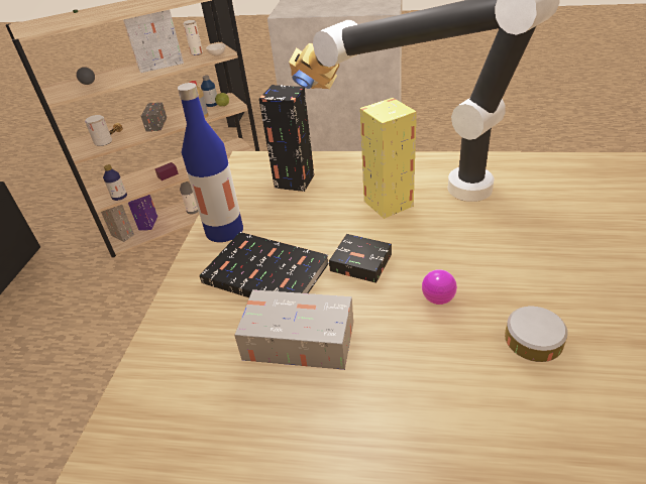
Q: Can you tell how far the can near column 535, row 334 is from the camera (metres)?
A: 0.742
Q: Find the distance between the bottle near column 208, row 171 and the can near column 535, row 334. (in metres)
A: 0.597
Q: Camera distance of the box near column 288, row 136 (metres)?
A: 1.059
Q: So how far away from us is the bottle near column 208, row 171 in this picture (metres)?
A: 0.925
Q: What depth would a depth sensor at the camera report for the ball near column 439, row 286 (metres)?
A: 0.813
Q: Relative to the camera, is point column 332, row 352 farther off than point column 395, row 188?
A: No.
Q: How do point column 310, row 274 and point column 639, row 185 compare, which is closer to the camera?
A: point column 310, row 274
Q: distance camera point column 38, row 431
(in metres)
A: 1.765
